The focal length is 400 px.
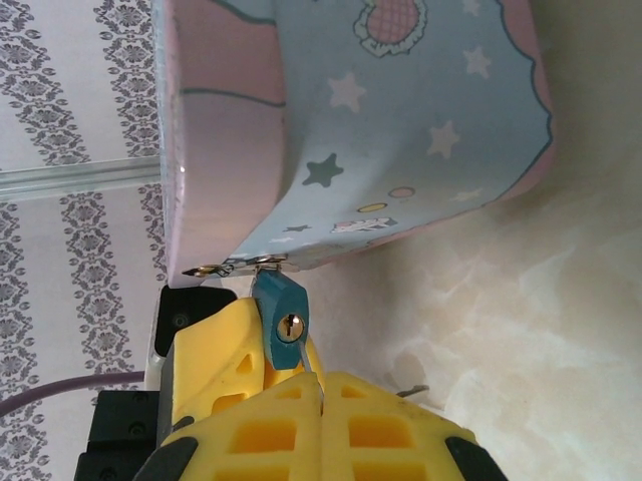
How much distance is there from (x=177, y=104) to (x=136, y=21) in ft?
1.773

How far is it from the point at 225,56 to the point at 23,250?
783 millimetres

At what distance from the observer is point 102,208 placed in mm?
726

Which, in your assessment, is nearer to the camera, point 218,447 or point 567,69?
point 218,447

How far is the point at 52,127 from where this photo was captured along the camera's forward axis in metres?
0.605

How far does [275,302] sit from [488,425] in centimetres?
9.0

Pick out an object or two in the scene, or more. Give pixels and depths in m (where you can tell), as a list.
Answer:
- hasp (239, 266)
- tin (401, 120)
- key (318, 383): 0.084 m
- table (562, 331): 0.105 m

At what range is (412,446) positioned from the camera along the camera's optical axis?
6.3 centimetres

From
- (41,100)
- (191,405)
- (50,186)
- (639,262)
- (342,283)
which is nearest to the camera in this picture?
(639,262)

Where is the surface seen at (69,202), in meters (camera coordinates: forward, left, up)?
(0.710, 0.457, 0.076)

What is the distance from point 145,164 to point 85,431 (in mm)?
468

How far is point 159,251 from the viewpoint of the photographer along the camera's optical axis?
0.733 m

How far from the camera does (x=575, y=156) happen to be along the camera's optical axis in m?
0.093

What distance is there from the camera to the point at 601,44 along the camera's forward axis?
0.274 ft

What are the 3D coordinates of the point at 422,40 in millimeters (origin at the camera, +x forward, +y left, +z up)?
(68, -18, 36)

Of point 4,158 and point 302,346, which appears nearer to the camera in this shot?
point 302,346

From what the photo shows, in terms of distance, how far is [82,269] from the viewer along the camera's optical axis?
2.238 ft

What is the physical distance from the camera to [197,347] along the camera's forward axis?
4.94 inches
